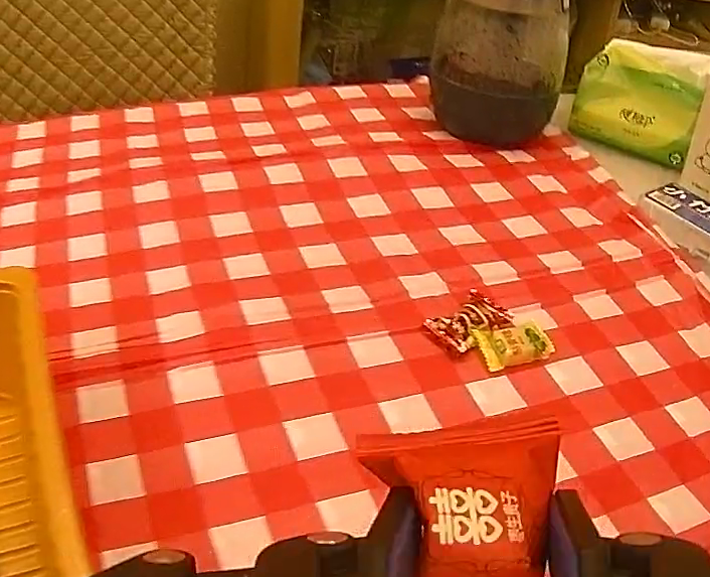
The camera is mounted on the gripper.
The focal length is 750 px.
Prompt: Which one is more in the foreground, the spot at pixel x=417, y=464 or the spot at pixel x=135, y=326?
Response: spot at pixel x=417, y=464

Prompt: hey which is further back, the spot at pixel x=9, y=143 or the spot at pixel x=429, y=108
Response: spot at pixel x=429, y=108

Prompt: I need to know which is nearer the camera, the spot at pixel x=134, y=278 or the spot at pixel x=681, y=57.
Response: spot at pixel x=134, y=278

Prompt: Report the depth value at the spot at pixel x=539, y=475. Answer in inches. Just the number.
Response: 5.9

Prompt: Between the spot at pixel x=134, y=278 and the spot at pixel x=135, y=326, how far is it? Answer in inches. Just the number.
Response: 2.1

